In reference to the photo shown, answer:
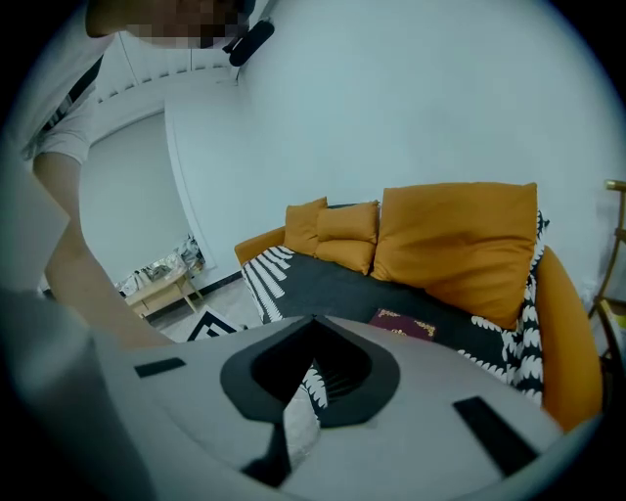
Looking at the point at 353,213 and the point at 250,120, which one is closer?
the point at 353,213

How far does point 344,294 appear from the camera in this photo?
21.15 inches

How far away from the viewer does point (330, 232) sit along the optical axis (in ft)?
2.625

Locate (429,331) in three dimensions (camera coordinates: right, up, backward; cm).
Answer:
(29.4, -22.0, -28.9)

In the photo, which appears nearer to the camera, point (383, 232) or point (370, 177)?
point (383, 232)

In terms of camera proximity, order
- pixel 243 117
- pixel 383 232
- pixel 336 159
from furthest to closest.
pixel 243 117
pixel 336 159
pixel 383 232

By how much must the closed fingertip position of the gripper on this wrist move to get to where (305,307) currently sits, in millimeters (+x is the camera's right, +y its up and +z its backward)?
(-26, -188, -434)

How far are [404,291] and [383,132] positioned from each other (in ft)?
2.206

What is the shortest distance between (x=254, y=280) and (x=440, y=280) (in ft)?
3.064

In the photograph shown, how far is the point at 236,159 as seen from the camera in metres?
1.606

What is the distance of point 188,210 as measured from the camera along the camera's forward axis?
1405 millimetres

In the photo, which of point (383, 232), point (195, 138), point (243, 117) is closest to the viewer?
point (383, 232)

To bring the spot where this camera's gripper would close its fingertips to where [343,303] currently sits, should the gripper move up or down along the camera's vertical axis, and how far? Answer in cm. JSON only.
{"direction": "down", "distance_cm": 15.3}

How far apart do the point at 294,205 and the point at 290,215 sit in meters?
0.092

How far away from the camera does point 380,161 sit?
62.4 cm

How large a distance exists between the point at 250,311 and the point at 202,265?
926 mm

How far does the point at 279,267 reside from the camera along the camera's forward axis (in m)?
0.917

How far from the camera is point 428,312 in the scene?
33.6 centimetres

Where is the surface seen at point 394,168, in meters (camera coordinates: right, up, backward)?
(0.364, 0.344, -0.581)

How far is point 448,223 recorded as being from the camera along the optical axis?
0.335 m

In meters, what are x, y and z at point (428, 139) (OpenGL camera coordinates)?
(0.441, 0.406, -0.413)

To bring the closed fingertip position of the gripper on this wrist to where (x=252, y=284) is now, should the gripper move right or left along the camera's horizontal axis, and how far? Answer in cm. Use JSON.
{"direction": "left", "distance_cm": 37.9}

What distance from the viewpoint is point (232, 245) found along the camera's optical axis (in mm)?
1731

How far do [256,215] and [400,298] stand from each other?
72.60 inches

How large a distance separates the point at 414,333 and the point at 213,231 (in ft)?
6.553

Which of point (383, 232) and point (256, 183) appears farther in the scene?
point (256, 183)

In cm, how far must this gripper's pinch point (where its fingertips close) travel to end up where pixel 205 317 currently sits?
15.6
